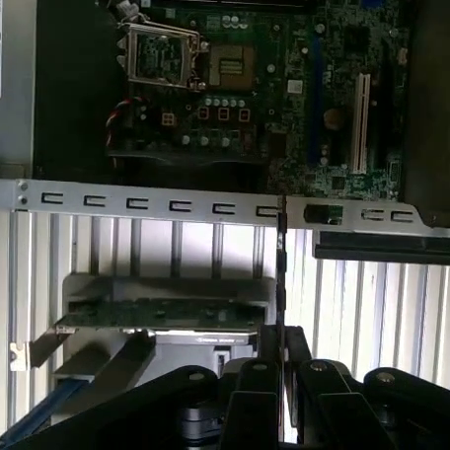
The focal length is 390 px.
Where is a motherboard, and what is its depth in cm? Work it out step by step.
Position in the image: (284, 87)
Endpoints: (126, 68), (405, 90)
Size in the image = √((405 − 126)² + (90 − 68)²) = 280 px
Physical size ≈ 24.5 cm
Distance from the camera = focal length × physical size / size in the image = 390 × 24.5 / 280 = 34.1 cm
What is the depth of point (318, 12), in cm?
34.6
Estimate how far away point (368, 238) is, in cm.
21.6
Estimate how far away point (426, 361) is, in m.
0.38
